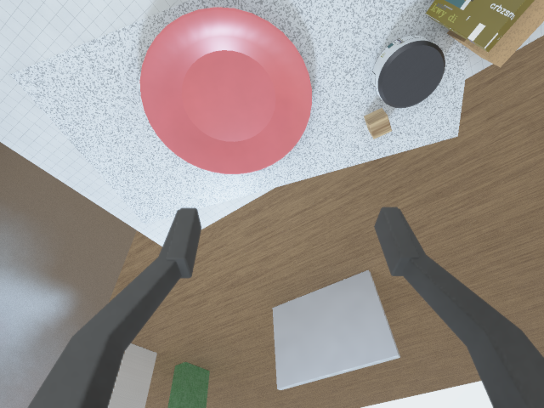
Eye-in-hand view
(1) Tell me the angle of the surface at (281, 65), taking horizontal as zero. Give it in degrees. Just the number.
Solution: 25
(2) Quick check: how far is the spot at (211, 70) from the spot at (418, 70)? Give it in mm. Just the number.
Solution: 268
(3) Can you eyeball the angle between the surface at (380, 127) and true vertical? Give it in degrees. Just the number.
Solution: 90
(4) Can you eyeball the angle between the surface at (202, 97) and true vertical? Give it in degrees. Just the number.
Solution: 90
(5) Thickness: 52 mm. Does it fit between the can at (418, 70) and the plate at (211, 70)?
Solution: yes
